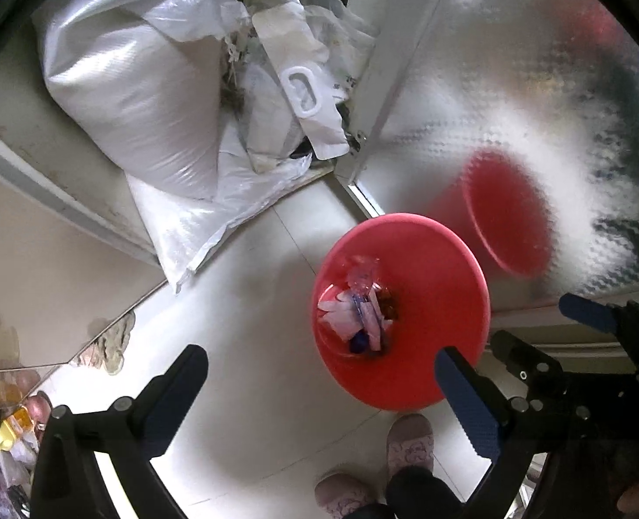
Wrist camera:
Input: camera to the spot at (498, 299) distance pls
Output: 11.9 inches
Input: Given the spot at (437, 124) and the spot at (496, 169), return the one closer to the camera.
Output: the spot at (496, 169)
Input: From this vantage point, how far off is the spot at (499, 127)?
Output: 7.1 inches
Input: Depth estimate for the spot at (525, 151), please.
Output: 6.7 inches
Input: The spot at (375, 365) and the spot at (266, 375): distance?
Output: 8.0 inches
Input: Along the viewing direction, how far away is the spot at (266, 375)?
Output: 18.1 inches
